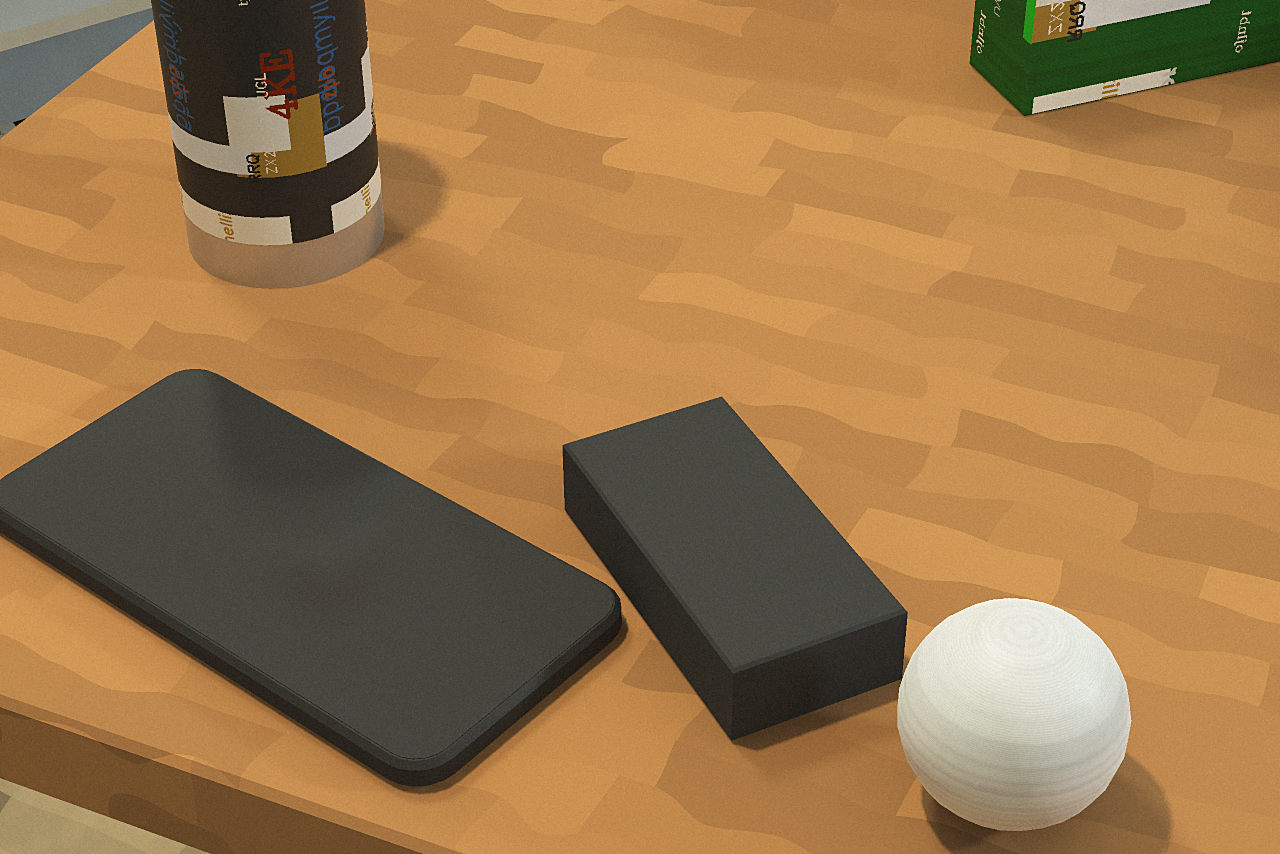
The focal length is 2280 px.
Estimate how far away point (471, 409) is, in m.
0.61
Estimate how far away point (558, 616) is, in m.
0.53
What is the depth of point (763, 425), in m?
0.60
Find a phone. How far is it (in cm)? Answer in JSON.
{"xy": [310, 573], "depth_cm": 54.7}
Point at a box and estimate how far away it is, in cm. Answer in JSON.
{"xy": [733, 567], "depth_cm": 52.6}
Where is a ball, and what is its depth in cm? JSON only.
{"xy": [1013, 714], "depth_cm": 46.0}
